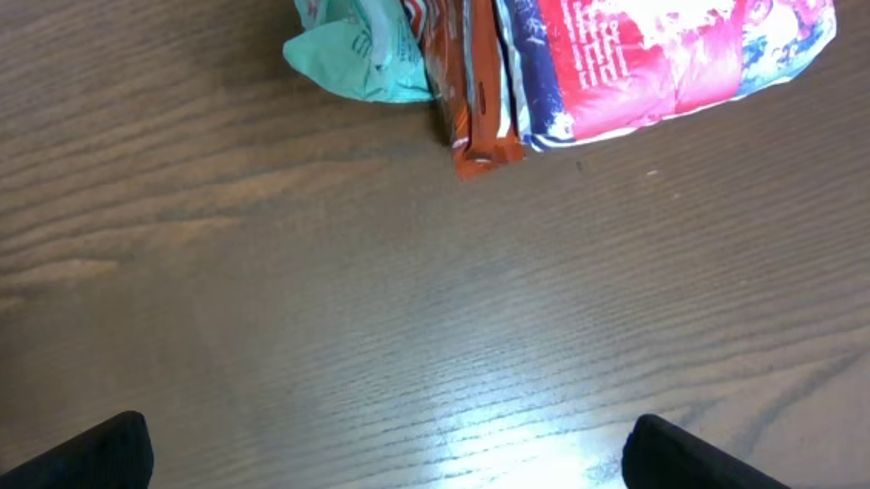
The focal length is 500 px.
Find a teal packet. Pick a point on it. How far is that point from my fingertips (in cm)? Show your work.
Where the fingertips would meet: pixel (377, 442), depth ~ 9.5 cm
Teal packet: pixel (354, 51), depth ~ 22.4 cm
Ahead = object depth - fingertip depth = 22.4 - 9.5 = 12.9 cm
Right of the fingertips ~ -1.2 cm
Down from the fingertips ~ -13.0 cm
Distance = sqrt(ahead**2 + right**2 + down**2) = sqrt(12.9**2 + (-1.2)**2 + (-13.0)**2) = 18.4 cm
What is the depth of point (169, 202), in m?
0.274
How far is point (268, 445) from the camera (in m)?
0.280
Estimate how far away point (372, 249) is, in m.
0.270
